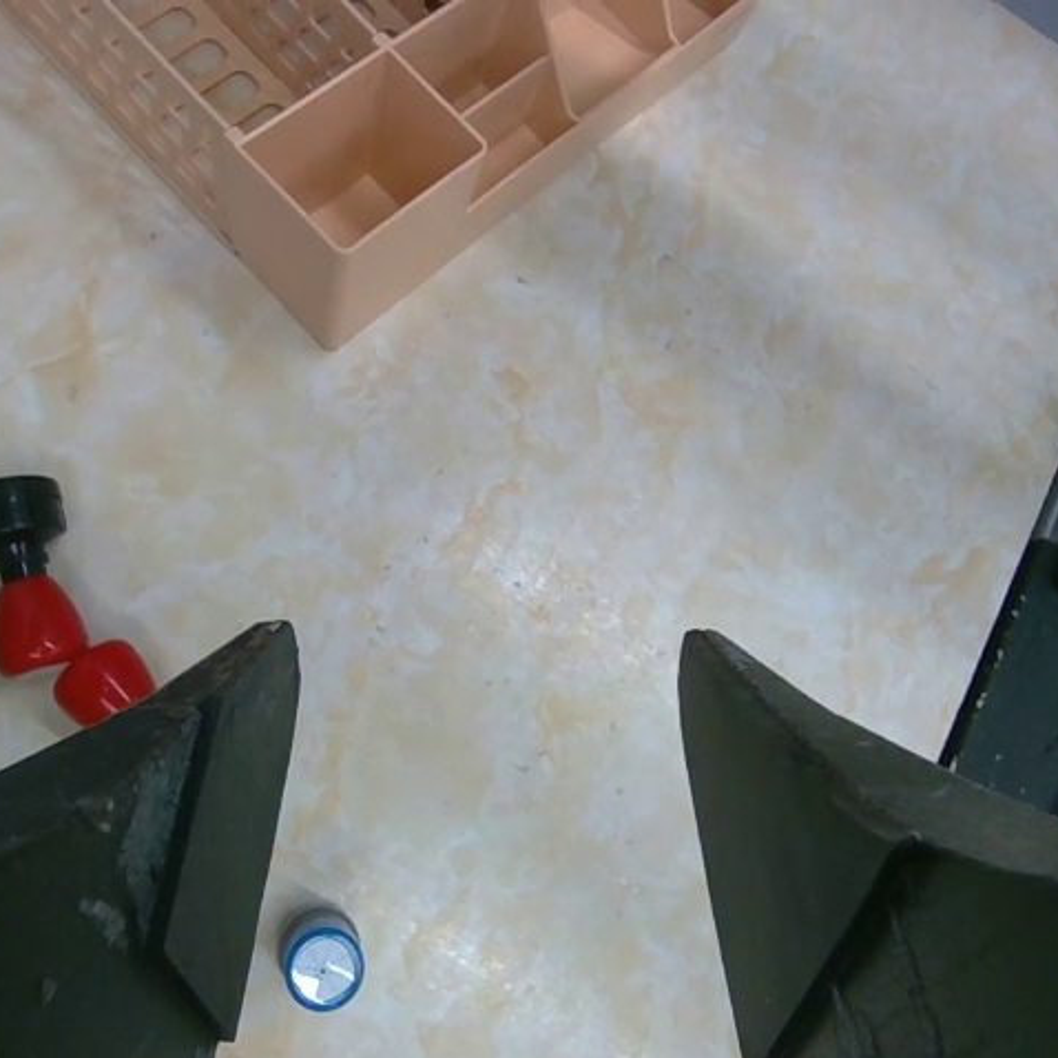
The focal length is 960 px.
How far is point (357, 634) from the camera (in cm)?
42.6
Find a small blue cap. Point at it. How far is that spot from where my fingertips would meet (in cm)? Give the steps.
Where the fingertips would meet: at (480, 655), depth: about 14.9 cm
Small blue cap: at (319, 959), depth: about 33.0 cm
Ahead = object depth - fingertip depth = 33.0 - 14.9 = 18.1 cm
Right of the fingertips: about -5.6 cm
Down from the fingertips: about 12.9 cm
Distance = sqrt(ahead^2 + right^2 + down^2) = sqrt(18.1^2 + (-5.6)^2 + 12.9^2) = 22.9 cm
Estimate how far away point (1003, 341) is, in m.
0.55
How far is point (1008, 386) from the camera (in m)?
0.54
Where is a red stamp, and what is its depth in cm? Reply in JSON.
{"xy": [47, 631], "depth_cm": 37.0}
